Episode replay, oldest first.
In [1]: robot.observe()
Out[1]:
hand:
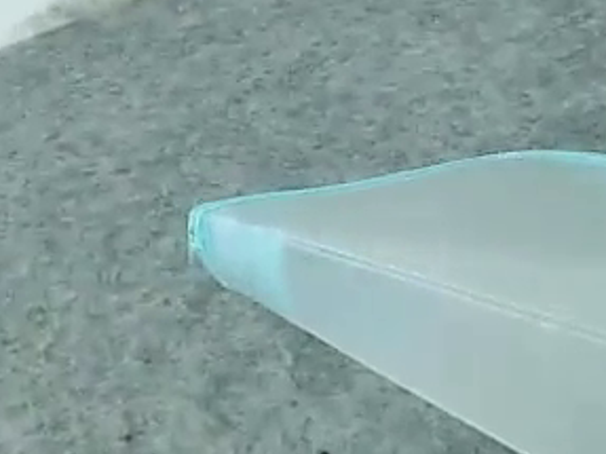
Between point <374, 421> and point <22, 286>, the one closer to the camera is point <374, 421>.
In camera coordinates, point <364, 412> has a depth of 24 cm.
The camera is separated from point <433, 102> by 28 cm.
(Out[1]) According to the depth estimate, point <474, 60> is 29 cm from the camera.
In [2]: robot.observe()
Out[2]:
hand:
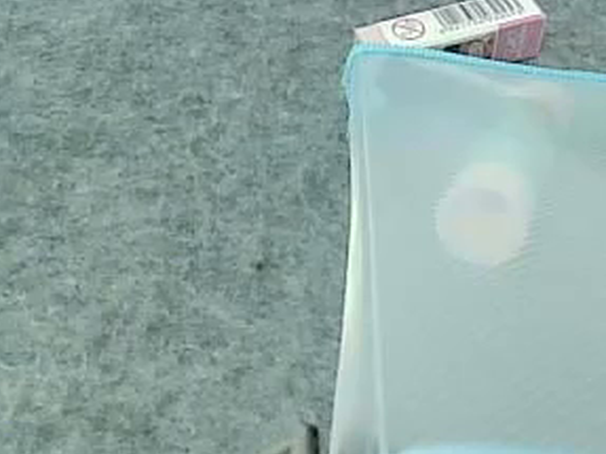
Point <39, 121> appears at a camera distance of 27 cm.
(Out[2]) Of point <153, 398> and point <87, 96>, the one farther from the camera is point <87, 96>.
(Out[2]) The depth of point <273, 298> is 24 cm.
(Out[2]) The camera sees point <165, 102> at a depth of 27 cm.
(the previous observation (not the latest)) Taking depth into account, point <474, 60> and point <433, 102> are 2 cm apart.
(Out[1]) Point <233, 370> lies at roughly 25 cm from the camera.
